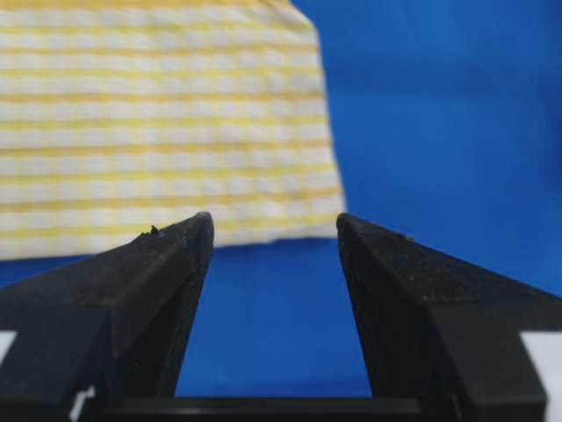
What's the distance to the towel near [159, 123] from the camera position?
277 mm.
What depth does the camera see the spot at pixel [172, 141] at?
276 mm.
What's the straight distance from the towel near [159, 123] over to the spot at pixel [246, 119]?
44 mm.
So how far is the spot at pixel [294, 393] from the spot at pixel [351, 245]?
147 mm.
How far is the spot at pixel [172, 141] away from the spot at pixel [502, 186]?
180 mm.
Is the distance from the camera to the spot at pixel [351, 245] smaller than the distance from the camera to the spot at pixel [294, 393]? (yes/no)
Yes.
How far away does the spot at pixel [246, 119] sit from the point where this was shot?
285 mm.
